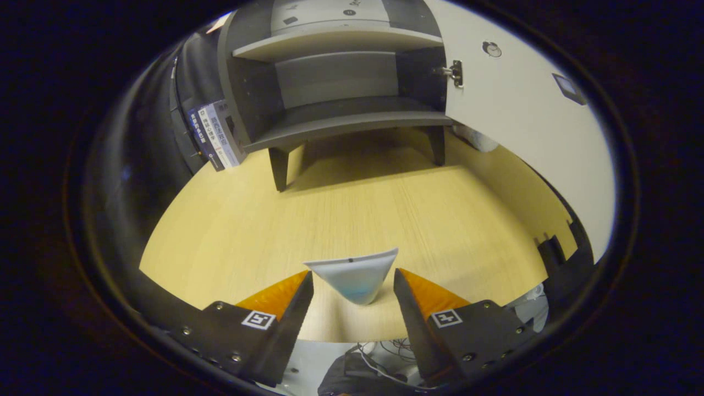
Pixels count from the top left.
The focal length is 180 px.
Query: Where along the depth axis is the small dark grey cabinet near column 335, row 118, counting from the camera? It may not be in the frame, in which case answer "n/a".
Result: roughly 27.4 cm
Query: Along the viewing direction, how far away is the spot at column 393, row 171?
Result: roughly 35.8 cm
